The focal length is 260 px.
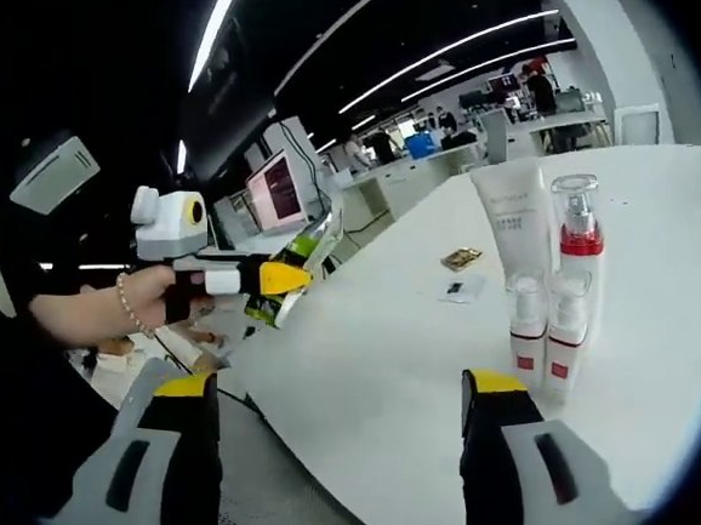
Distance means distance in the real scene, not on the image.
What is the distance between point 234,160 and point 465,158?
250.8 cm

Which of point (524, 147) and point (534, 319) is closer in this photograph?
point (534, 319)

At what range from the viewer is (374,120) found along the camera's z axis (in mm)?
4875

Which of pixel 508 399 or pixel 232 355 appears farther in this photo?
pixel 232 355

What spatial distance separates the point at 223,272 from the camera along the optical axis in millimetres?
206

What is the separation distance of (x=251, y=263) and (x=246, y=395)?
280mm

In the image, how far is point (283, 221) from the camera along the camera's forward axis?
2.682 ft

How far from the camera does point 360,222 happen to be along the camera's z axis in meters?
3.93

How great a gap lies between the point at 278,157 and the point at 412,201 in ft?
7.81

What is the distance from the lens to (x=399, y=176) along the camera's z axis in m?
2.80

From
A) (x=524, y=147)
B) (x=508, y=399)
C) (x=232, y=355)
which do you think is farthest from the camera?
(x=524, y=147)

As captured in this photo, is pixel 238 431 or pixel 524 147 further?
pixel 524 147

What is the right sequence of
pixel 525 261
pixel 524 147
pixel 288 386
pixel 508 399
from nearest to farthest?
pixel 508 399 → pixel 525 261 → pixel 288 386 → pixel 524 147

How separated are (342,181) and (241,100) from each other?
3247mm

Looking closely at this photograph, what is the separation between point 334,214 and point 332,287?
0.40 metres

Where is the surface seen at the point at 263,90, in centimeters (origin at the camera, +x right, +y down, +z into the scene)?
(-20.4, -41.7, 49.1)

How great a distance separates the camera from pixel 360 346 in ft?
1.21

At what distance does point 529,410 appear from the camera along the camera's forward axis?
6.5 cm

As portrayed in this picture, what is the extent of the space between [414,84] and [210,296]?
6.04m

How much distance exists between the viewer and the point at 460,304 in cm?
34.0

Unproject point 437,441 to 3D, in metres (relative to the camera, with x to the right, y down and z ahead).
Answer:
(0.080, 0.161, 0.181)

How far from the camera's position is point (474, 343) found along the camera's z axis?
26.5 cm

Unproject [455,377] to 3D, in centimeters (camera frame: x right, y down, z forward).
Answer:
(11.3, 12.2, 23.8)
